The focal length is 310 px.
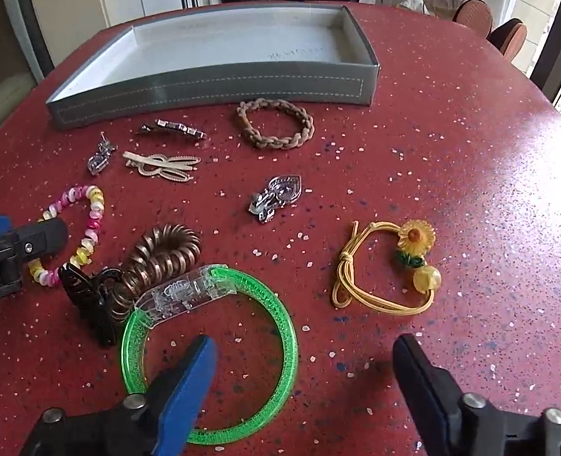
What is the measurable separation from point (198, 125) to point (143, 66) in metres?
0.166

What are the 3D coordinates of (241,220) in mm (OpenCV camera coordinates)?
(-20, -4, 161)

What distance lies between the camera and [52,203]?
180mm

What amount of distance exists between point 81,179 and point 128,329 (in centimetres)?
13.8

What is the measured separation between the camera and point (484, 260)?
0.464ft

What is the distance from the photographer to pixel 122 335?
0.122 m

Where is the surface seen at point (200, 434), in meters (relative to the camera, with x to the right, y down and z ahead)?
(-0.032, 0.076, 0.094)

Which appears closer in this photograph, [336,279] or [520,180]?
[336,279]

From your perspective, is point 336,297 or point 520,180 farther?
point 520,180

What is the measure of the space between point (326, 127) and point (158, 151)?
0.385 ft

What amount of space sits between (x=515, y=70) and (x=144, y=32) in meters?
0.533

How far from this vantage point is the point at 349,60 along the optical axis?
0.864 feet

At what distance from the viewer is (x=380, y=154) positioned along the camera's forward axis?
7.43 inches

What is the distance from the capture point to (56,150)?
220 mm

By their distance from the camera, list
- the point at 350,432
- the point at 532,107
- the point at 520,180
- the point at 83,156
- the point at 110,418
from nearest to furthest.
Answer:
1. the point at 110,418
2. the point at 350,432
3. the point at 520,180
4. the point at 83,156
5. the point at 532,107

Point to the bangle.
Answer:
(288, 372)

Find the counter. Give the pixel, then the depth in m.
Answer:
(485, 178), 0.178 m

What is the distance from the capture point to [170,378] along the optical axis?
8.3 centimetres

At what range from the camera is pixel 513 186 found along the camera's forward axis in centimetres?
17.5
